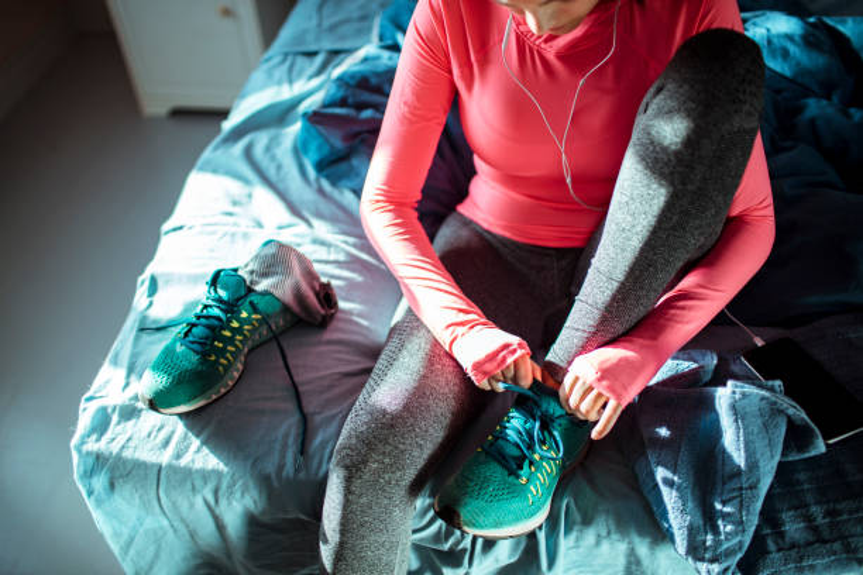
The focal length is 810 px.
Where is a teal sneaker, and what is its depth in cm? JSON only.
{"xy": [515, 468], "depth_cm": 98.4}
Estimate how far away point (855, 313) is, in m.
1.14
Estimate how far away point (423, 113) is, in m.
1.11
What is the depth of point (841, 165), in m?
1.35
